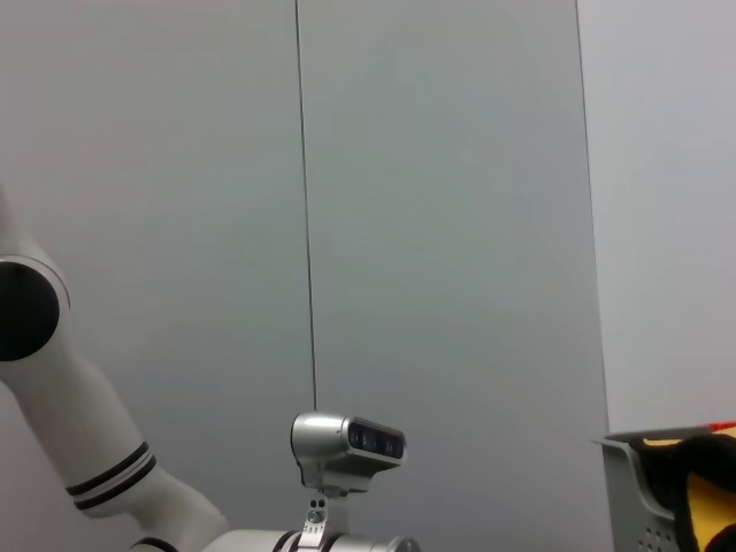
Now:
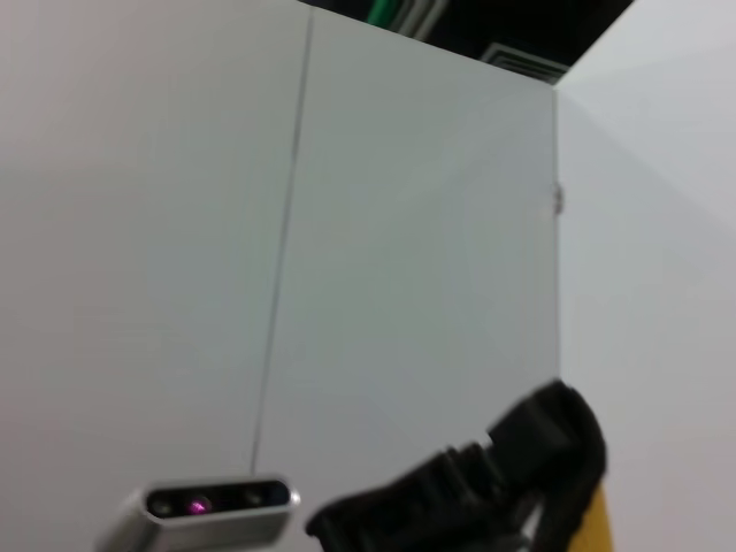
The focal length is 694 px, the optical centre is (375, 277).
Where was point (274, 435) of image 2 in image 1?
[310, 224]
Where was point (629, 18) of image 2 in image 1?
out of view
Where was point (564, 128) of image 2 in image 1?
out of view
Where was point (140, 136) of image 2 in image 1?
out of view
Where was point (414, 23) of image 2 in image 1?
out of view
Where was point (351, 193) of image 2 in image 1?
out of view
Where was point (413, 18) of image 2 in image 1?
out of view
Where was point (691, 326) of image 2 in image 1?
[700, 68]
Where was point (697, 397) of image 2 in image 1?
[705, 137]
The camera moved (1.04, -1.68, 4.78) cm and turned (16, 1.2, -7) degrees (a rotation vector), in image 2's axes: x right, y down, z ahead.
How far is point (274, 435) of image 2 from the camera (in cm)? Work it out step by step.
Match in image 1: (310, 224)
Lens distortion: small
With the camera's turn undone = (310, 224) rotated by (-16, -1.2, 7) degrees = (289, 411)
Disparity in y = 411 − 435 = -24 px
Pixels from centre = 411 − 277 = 134 px
Depth = (focal length × move down − pixels from centre × move ahead) / disparity = (694 × (-1.68) − 134 × 4.78) / (-24) = (-1165.92 − 640.52) / (-24) = -1806.44 / (-24) = 75.3 cm
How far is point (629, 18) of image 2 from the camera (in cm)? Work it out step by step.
Match in image 1: out of view, so can't triangulate
Depth ≈ 95.4 cm
